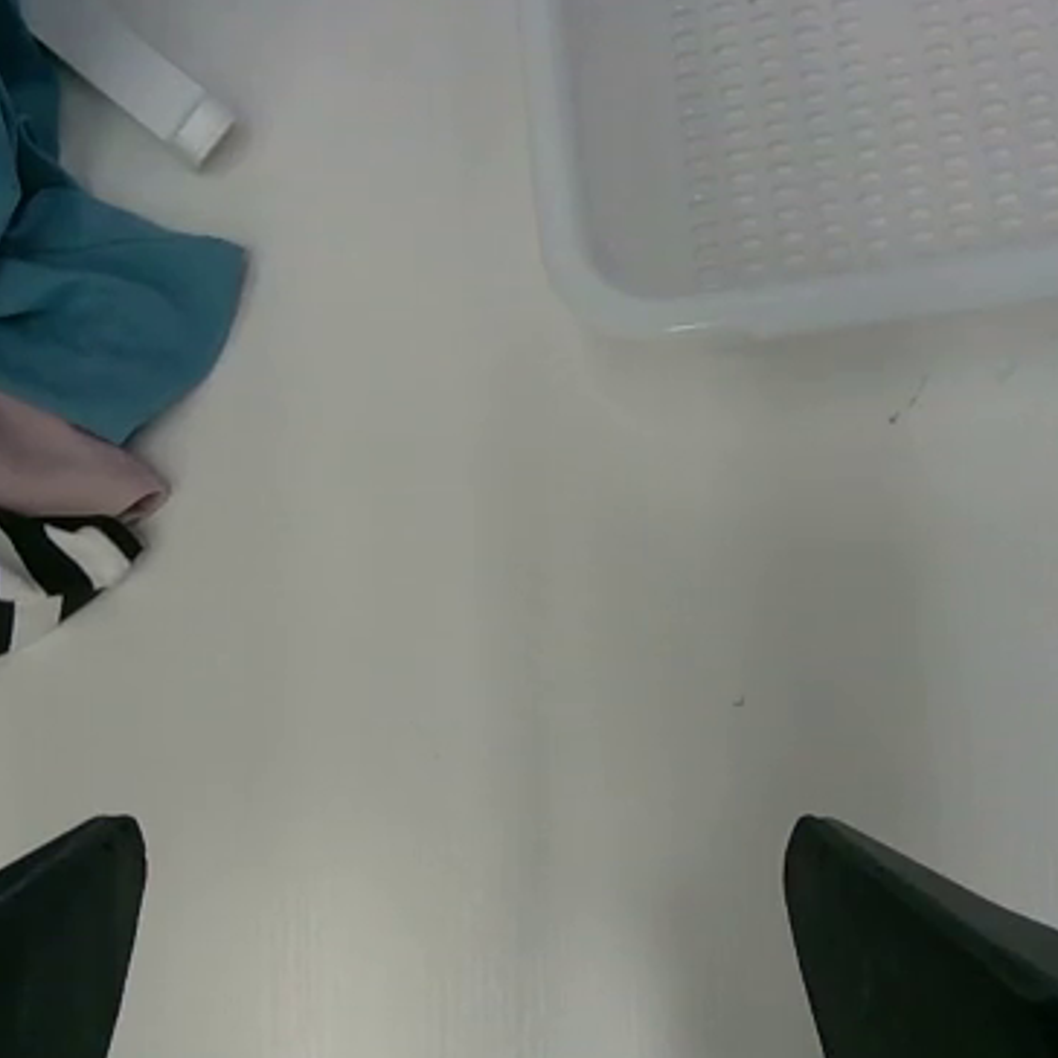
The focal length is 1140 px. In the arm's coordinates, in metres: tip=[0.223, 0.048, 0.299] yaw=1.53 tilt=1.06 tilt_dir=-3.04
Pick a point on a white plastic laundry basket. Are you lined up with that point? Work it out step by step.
White plastic laundry basket: at (768, 158)
Where the gripper would land, going straight down: (657, 870)
Gap right in the image ≈ 0.055 m
Gap up in the image ≈ 0.281 m
Image right, in the arm's axes = (cos(yaw), sin(yaw)) = (cos(1.53), sin(1.53)) = (0.041, 0.999)
Image up, in the arm's axes = (-sin(yaw), cos(yaw)) = (-0.999, 0.041)
Move = gap right * image right + gap up * image up = 0.055 * (0.041, 0.999) + 0.281 * (-0.999, 0.041) = (-0.278, 0.066) m
Target = tip + move = (0.223, 0.048) + (-0.278, 0.066) = (-0.055, 0.114) m
Distance to move = sqrt((-0.278)^2 + 0.066^2) = 0.286 m
Lined up (within 0.02 m)? 0.286 >= 0.02, so no
